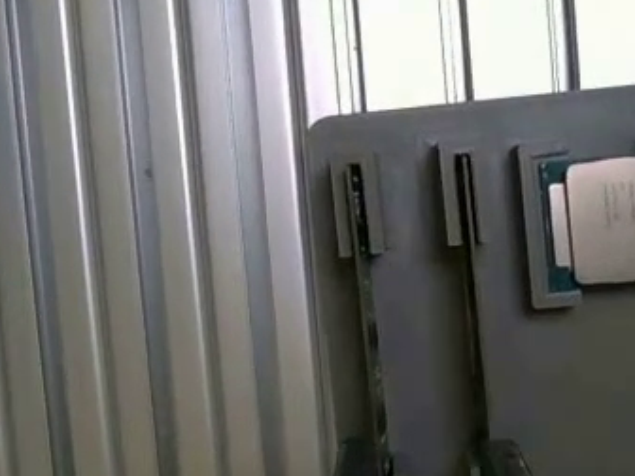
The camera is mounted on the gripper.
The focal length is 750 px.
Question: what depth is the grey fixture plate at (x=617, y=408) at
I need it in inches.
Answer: around 10.3 inches

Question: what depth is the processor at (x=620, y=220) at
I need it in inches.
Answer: around 9.7 inches

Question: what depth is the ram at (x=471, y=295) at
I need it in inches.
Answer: around 10.2 inches

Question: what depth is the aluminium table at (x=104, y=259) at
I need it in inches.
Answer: around 11.2 inches

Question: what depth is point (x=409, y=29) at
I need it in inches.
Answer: around 10.7 inches

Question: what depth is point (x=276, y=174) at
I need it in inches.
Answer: around 10.9 inches

